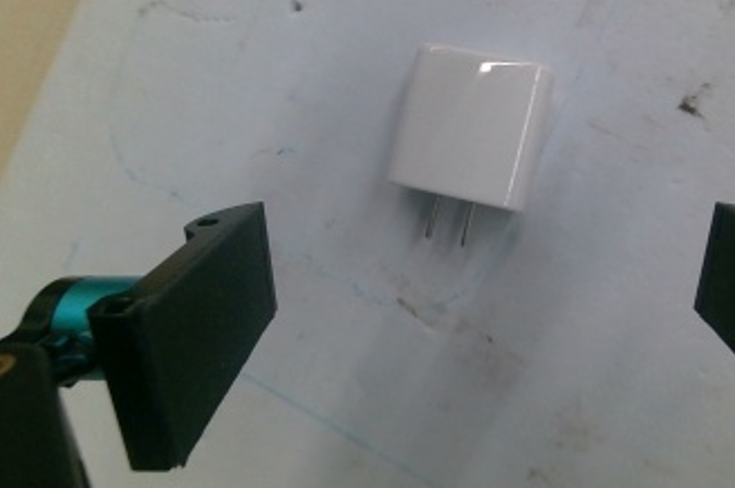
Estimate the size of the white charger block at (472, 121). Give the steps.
Real size ≈ 4.9 cm
Opposite edges: (458, 197), (486, 54)
Size in pixels = √((486 − 458)² + (197 − 54)²) = 146 px
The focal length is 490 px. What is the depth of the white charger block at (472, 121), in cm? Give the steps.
Distance from the camera = focal length × real size / size in pixels = 490 × 4.9 / 146 = 16.4 cm
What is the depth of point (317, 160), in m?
0.19
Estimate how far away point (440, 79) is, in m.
0.17
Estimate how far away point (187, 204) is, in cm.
20.1
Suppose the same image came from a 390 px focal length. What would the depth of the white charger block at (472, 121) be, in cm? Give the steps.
Distance from the camera = focal length × real size / size in pixels = 390 × 4.9 / 146 = 13.1 cm
